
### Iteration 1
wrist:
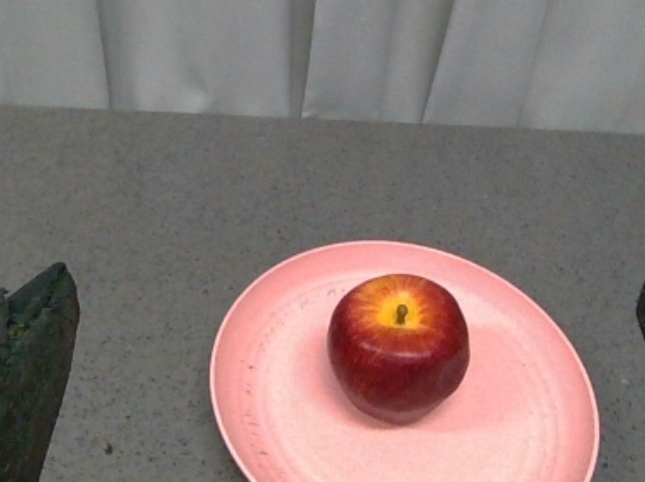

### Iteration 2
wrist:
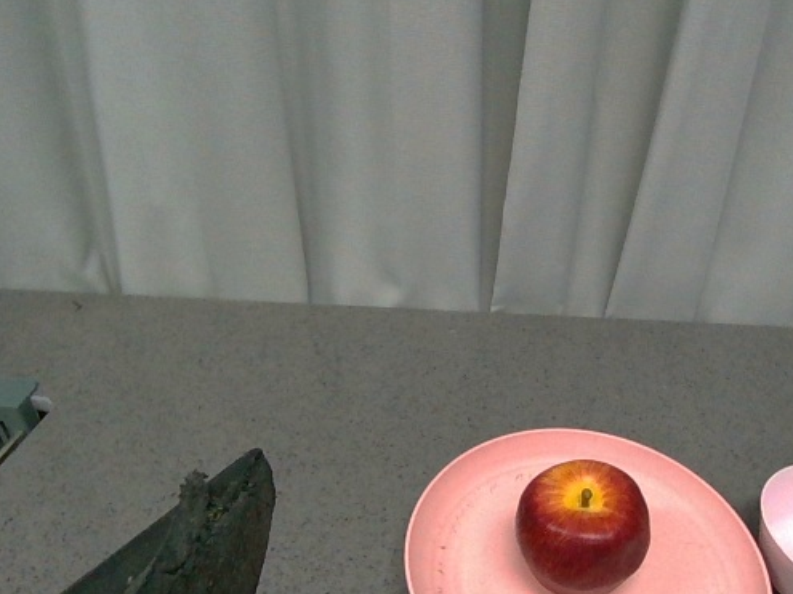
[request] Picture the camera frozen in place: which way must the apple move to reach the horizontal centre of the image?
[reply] left
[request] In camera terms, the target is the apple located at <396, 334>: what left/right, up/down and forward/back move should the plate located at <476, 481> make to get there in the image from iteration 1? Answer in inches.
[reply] left: 1.8, up: 3.2 and back: 0.1
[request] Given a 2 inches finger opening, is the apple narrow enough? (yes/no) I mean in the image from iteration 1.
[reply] No.
